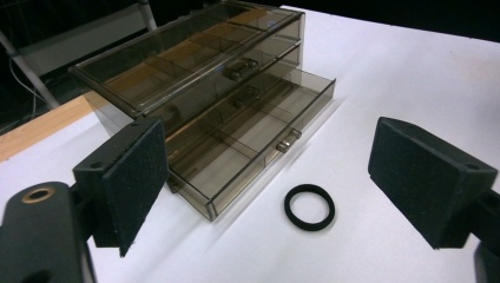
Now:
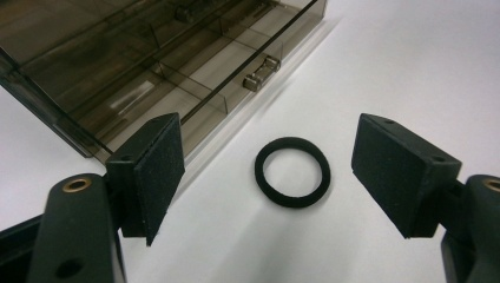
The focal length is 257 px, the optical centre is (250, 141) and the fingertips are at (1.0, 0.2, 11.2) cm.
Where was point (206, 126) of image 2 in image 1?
[250, 175]
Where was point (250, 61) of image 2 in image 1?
[282, 133]
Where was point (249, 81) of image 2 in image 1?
[280, 146]
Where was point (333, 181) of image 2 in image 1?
[336, 214]
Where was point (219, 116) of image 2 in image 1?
[259, 168]
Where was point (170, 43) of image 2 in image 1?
[229, 120]
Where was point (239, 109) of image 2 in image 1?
[273, 163]
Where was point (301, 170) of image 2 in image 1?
[315, 206]
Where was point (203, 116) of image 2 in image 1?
[251, 168]
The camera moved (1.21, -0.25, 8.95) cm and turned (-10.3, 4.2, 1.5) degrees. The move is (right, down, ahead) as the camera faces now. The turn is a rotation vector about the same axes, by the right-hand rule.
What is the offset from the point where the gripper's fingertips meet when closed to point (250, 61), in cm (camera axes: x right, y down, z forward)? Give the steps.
Match in image 1: (282, 133)
Lens distortion: small
Without the rotation = (282, 133) rotated by (10.3, -4.2, -1.5) degrees = (263, 86)
Shift in y = 86 − 61 = 25 px
Pixels from centre = 86 − 141 = -55 px
Depth = (focal length × move down − pixels from centre × move ahead) ÷ shift = (257 × (-0.25) − (-55) × 8.95) ÷ 25 = (-64.25 − (-492.25)) ÷ 25 = 428 ÷ 25 = 17.1 cm
Right of the camera = (x − centre x) × depth ÷ focal length = (250 − 250) × 17.1 ÷ 257 = 0.0 cm
Down from the camera = (y − centre y) × depth ÷ focal length = (61 − 141) × 17.1 ÷ 257 = -5.3 cm
From the fingertips = (right, down, depth) − fingertips = (0.0, -5.3, 17.1) − (1.0, 0.2, 11.2) = (-1.0, -5.5, 5.9) cm
Between the fingers? no
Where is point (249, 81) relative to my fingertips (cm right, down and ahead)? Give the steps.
Match in image 1: (280, 146)
Lens distortion: small
Without the rotation = (280, 146) rotated by (10.3, -4.2, -1.5) degrees = (261, 99)
Shift in y = 99 − 81 = 18 px
Pixels from centre = 99 − 141 = -42 px
Depth = (focal length × move down − pixels from centre × move ahead) ÷ shift = (257 × (-0.25) − (-42) × 8.95) ÷ 18 = (-64.25 − (-375.9)) ÷ 18 = 311.65 ÷ 18 = 17.3 cm
Right of the camera = (x − centre x) × depth ÷ focal length = (249 − 250) × 17.3 ÷ 257 = -0.1 cm
Down from the camera = (y − centre y) × depth ÷ focal length = (81 − 141) × 17.3 ÷ 257 = -4.0 cm
From the fingertips = (right, down, depth) − fingertips = (-0.1, -4.0, 17.3) − (1.0, 0.2, 11.2) = (-1.1, -4.2, 6.1) cm
Between the fingers? no
